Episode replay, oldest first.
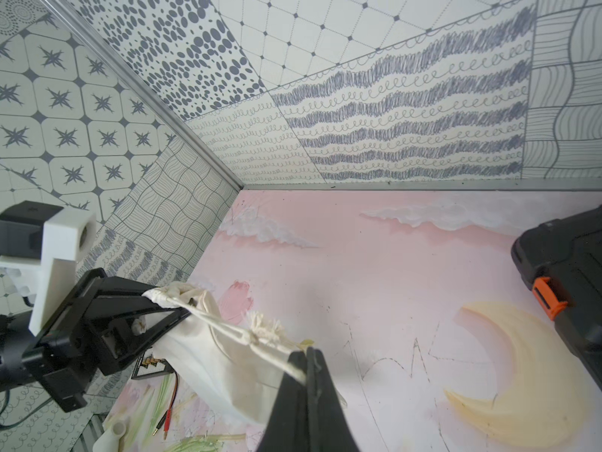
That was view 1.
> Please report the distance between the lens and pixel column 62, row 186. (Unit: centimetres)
60.0 cm
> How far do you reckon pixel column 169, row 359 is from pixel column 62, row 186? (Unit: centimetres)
59.4 cm
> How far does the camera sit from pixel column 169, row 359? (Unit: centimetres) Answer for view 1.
25.5 cm
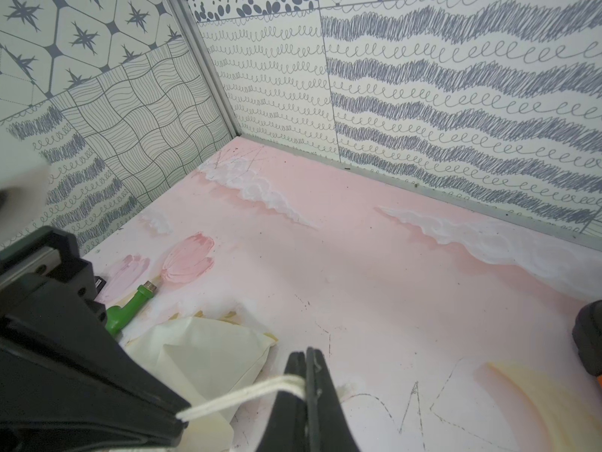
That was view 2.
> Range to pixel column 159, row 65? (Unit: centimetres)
60.7 cm
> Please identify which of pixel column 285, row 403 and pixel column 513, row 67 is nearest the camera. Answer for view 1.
Pixel column 285, row 403
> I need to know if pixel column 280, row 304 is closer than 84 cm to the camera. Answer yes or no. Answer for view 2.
Yes
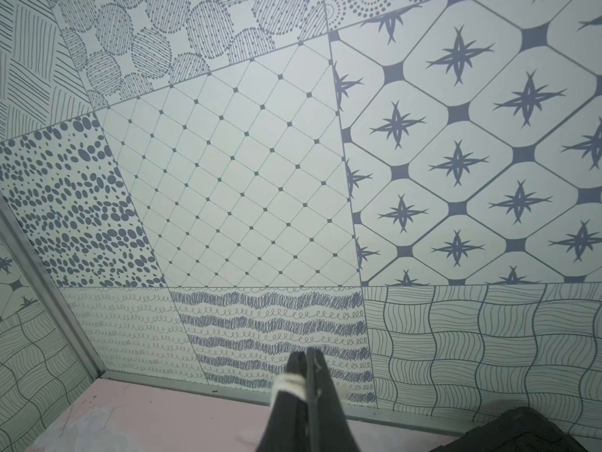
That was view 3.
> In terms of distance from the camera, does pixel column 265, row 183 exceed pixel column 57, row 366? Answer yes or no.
No
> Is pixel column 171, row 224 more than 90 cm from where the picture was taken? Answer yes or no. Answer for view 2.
No
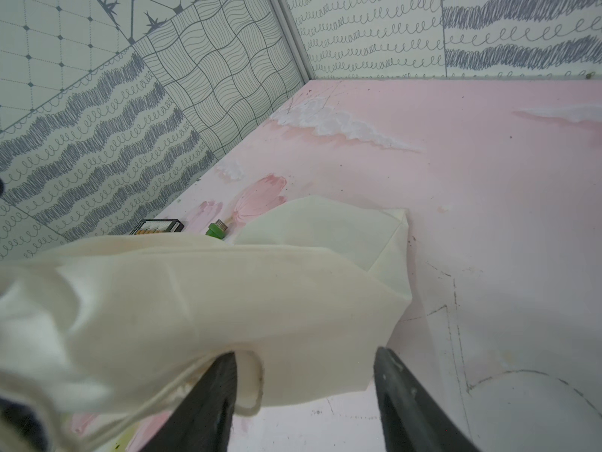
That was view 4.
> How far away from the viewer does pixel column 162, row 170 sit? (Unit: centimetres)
60.9 cm
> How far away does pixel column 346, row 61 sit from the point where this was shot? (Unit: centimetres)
58.4 cm
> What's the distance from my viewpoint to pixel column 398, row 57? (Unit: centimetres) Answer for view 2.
36.3 cm
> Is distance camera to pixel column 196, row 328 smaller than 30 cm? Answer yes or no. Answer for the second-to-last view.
No
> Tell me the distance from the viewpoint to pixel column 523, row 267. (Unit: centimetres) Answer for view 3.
34.4 cm
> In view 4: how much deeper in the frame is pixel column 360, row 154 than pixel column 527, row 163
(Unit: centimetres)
13.3 cm
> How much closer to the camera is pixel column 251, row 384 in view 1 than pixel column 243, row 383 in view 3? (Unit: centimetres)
33.9 cm
